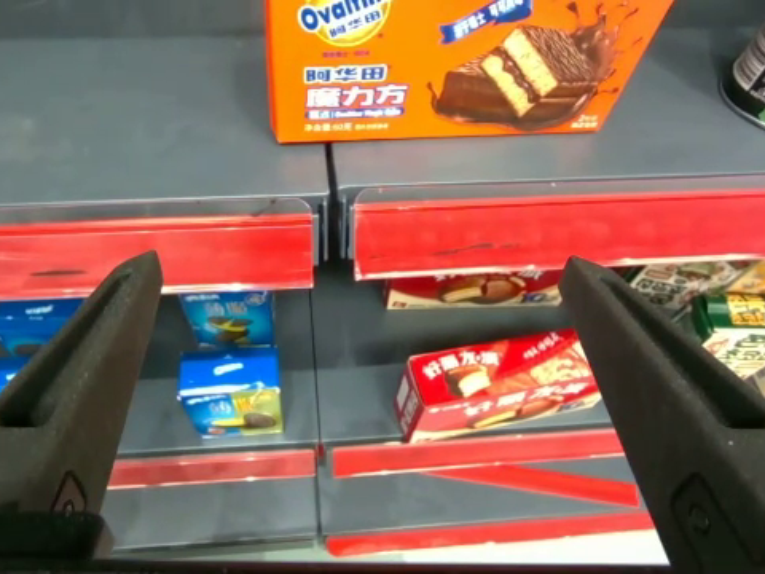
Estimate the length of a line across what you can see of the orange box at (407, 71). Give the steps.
Physical size ≈ 17.8 cm
Opposite edges: (268, 71), (633, 71)
Size in the image = 633 − 268 = 365 px
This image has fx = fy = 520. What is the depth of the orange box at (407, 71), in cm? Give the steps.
Distance from the camera = focal length × physical size ÷ size in the image = 520 × 17.8 ÷ 365 = 25.4 cm
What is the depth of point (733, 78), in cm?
29.1
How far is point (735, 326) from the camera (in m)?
0.512
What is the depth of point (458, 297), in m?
0.681
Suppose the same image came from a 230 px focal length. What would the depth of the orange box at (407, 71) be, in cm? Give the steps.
Distance from the camera = focal length × physical size ÷ size in the image = 230 × 17.8 ÷ 365 = 11.2 cm
